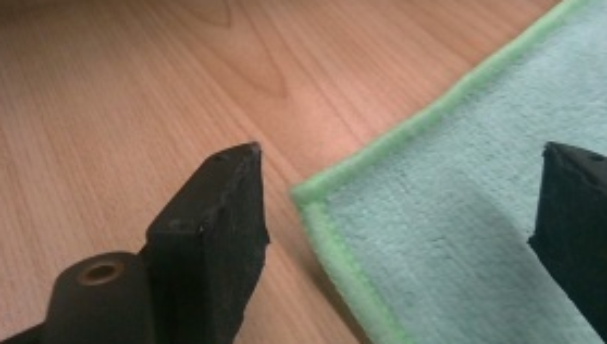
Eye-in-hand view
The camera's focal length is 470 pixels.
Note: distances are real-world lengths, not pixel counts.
The spot at pixel column 564, row 305 lies at a distance from the spot at pixel column 323, row 140 of about 3.0 inches.
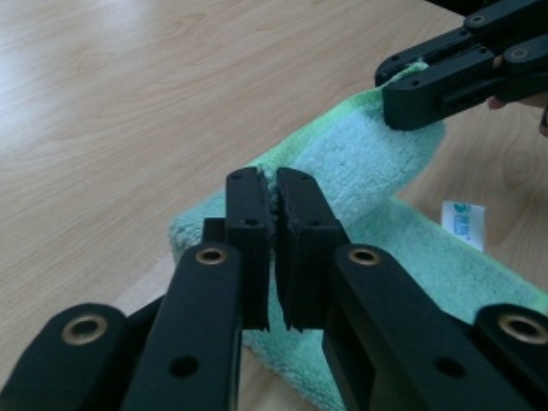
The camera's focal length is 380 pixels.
The spot at pixel column 438, row 190 lies at a distance from the spot at pixel column 388, row 28 of about 8.1 inches.
